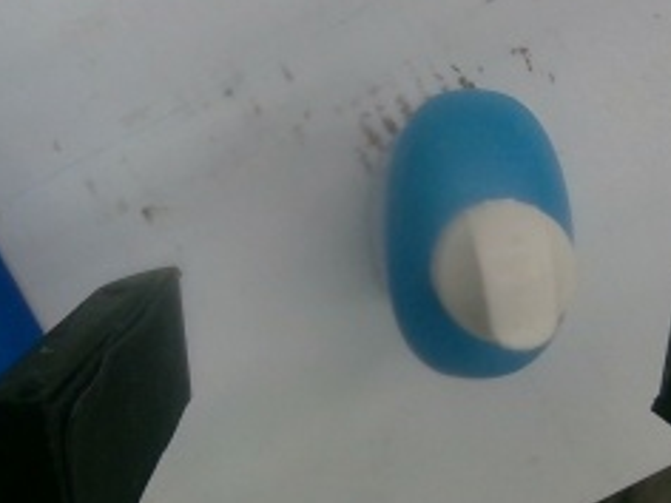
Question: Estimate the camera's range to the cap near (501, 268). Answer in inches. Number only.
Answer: 5.3

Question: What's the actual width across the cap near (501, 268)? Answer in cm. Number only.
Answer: 3.1

